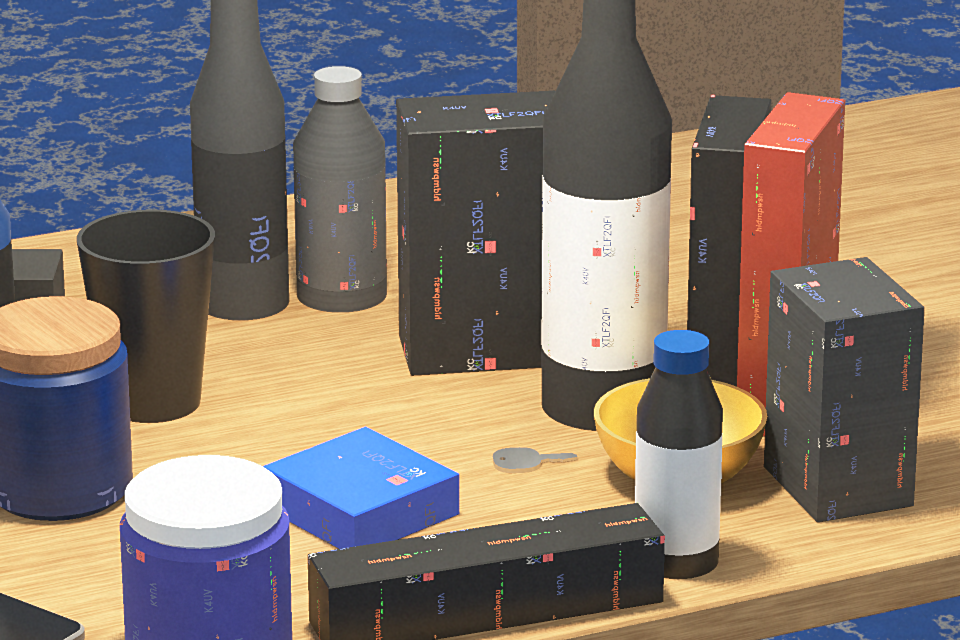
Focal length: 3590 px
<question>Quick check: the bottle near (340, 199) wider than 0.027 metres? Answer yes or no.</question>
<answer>Yes.</answer>
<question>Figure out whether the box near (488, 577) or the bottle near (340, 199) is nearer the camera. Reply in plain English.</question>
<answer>In the comparison between the bottle near (340, 199) and the box near (488, 577), the closer to the camera is the box.</answer>
